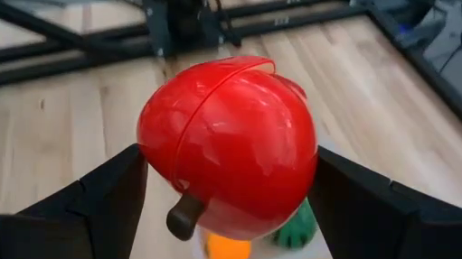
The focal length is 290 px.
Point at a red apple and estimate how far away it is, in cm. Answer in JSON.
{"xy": [226, 157], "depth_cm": 7.6}
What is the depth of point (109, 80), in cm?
49.1
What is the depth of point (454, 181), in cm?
39.3
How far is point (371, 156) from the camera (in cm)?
41.4
